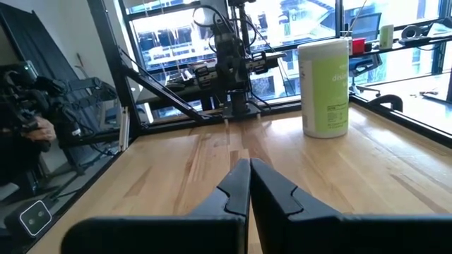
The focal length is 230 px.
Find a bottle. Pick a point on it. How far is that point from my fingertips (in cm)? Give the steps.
Where the fingertips would meet: at (252, 165), depth ≈ 10.9 cm
Bottle: at (322, 55), depth ≈ 46.4 cm
Ahead = object depth - fingertip depth = 46.4 - 10.9 = 35.5 cm
Right of the fingertips ≈ 17.7 cm
Down from the fingertips ≈ -16.4 cm
Distance = sqrt(ahead^2 + right^2 + down^2) = sqrt(35.5^2 + 17.7^2 + (-16.4)^2) = 42.9 cm
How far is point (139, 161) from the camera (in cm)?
58.0
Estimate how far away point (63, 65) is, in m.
2.591
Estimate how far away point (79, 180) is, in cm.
230.9
